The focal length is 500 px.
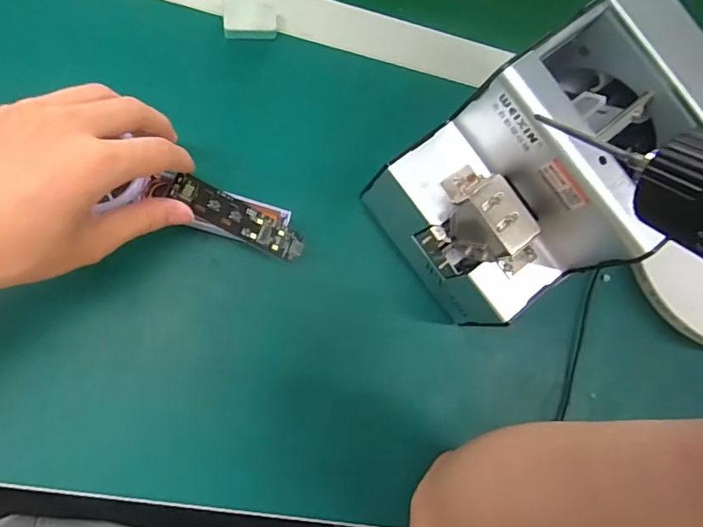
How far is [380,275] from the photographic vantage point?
38.4 centimetres

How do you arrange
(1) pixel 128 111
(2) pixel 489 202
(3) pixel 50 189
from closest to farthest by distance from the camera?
(3) pixel 50 189 < (1) pixel 128 111 < (2) pixel 489 202

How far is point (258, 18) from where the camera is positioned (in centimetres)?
37.3

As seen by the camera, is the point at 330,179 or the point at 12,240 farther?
the point at 330,179

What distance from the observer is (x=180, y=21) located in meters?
0.370

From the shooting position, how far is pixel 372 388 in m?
0.384

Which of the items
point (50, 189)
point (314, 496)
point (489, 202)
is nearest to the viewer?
point (50, 189)

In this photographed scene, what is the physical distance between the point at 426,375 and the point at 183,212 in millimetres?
213

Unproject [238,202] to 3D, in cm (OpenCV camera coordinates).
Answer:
(-7.4, -4.0, 32.5)

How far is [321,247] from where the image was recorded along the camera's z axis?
0.380 metres

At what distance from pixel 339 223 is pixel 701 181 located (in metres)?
0.262

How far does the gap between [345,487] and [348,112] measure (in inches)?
10.86

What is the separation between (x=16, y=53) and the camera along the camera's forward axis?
0.352 meters

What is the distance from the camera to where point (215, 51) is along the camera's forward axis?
374 mm

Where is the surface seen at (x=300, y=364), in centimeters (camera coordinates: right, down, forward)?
(-3.9, 7.5, 37.8)

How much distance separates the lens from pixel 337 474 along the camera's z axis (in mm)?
368

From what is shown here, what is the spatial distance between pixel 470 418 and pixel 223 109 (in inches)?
11.79

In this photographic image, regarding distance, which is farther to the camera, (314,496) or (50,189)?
(314,496)

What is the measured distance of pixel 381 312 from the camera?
1.273ft

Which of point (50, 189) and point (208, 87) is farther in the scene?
point (208, 87)

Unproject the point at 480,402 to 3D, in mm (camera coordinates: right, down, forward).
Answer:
(96, 104, 379)

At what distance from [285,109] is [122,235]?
166mm

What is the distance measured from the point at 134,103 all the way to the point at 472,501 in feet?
0.894
